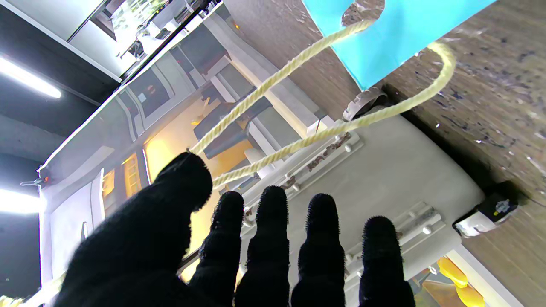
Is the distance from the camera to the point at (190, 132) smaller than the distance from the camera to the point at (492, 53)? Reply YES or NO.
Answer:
NO.
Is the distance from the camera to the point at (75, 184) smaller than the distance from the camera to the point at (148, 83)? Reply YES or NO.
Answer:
YES.
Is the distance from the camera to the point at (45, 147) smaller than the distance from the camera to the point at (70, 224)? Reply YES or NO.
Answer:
NO.
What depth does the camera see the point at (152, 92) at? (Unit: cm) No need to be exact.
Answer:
101 cm.
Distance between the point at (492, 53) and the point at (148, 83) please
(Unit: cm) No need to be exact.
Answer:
116 cm.
